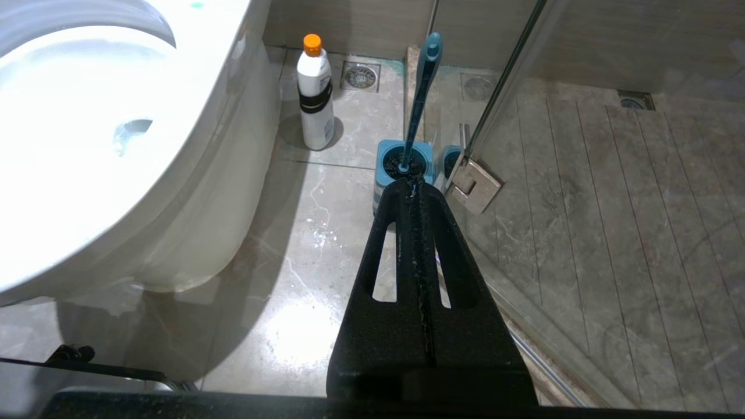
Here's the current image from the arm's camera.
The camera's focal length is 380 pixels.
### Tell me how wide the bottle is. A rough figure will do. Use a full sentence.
In reality, the bottle is 0.07 m wide.

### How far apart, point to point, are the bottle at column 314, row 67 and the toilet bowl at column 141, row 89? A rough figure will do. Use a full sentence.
The toilet bowl at column 141, row 89 lies at a distance from the bottle at column 314, row 67 of about 0.29 m.

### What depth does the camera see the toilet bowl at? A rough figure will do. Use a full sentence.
The range from the camera to the toilet bowl is 0.59 m.

